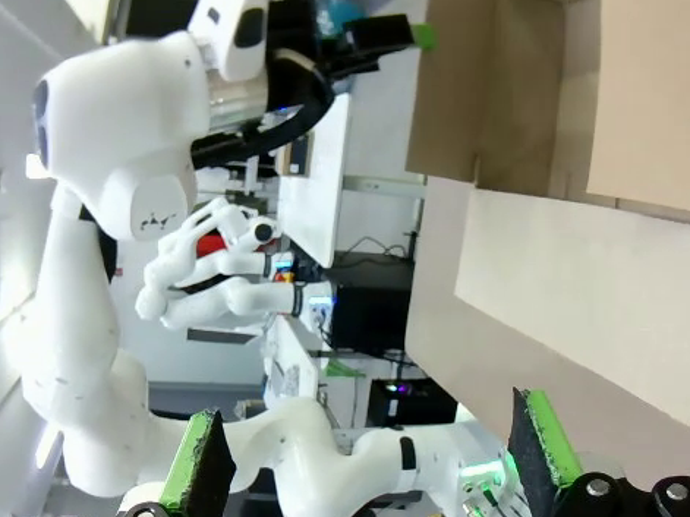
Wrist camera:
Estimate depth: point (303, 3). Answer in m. About 0.418 metres
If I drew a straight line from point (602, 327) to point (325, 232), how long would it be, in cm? About 149.3 centimetres
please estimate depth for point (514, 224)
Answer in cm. About 49.1 centimetres
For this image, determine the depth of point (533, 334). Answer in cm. About 44.5 centimetres
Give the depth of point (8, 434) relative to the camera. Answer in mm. About 3160 millimetres
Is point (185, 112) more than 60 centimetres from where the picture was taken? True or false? False
